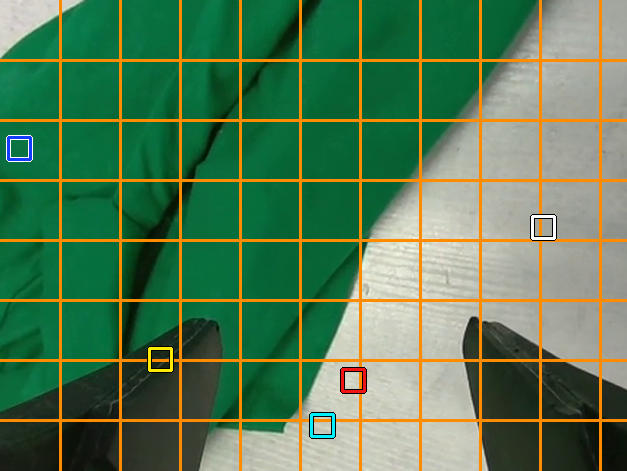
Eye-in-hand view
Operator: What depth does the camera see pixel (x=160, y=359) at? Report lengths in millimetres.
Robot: 110 millimeters
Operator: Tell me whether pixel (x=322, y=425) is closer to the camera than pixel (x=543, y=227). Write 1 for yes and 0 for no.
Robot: 0
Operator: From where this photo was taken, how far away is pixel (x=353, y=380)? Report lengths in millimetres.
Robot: 274 millimeters
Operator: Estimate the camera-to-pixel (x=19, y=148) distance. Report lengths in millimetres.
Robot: 291 millimeters
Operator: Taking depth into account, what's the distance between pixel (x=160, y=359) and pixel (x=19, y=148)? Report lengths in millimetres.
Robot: 229 millimeters
